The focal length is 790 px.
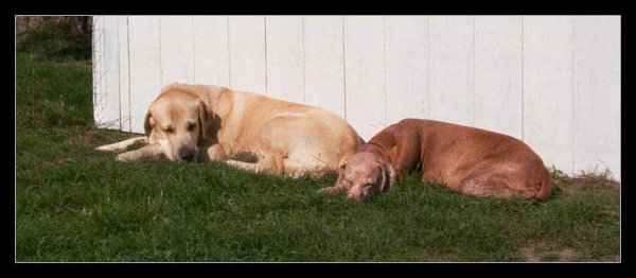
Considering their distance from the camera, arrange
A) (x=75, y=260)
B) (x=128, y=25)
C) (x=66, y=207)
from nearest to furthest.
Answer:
(x=75, y=260) → (x=66, y=207) → (x=128, y=25)

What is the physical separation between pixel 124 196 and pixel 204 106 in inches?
71.6

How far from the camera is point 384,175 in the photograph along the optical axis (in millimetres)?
6168

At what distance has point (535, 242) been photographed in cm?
522

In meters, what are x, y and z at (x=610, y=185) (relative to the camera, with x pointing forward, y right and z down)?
(6.20, 2.30, 0.36)

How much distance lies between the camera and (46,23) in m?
13.1

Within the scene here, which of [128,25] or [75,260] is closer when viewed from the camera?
[75,260]

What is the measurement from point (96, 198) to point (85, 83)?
457cm

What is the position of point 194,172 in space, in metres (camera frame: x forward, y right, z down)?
(6.54, -1.02, 0.28)

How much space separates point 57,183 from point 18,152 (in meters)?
1.16

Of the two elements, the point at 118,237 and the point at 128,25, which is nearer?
the point at 118,237

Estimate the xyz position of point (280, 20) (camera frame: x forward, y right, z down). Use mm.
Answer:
(8062, -385, -1209)

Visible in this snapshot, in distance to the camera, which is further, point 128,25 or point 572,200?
point 128,25

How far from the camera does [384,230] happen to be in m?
5.22

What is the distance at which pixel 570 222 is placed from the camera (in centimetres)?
538

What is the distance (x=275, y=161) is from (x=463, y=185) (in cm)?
180

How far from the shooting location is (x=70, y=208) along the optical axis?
5.79m

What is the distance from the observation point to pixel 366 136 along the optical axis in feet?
25.0

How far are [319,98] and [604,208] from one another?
10.5ft

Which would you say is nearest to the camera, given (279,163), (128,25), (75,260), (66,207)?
(75,260)

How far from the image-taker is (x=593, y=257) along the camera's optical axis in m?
5.01

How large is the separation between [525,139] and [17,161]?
14.3 ft

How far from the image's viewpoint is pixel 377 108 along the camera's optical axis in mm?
7520
